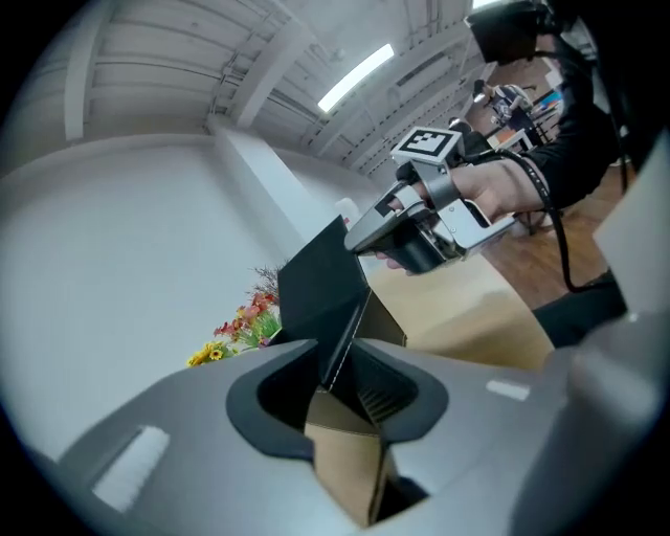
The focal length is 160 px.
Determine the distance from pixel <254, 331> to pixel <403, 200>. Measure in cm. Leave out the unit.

39.7

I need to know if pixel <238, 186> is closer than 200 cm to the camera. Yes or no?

Yes.

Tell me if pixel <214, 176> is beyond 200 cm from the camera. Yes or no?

No.

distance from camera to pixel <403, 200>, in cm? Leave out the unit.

14.6

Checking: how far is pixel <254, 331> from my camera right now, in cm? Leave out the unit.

34.0

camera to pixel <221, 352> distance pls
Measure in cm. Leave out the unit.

36.4

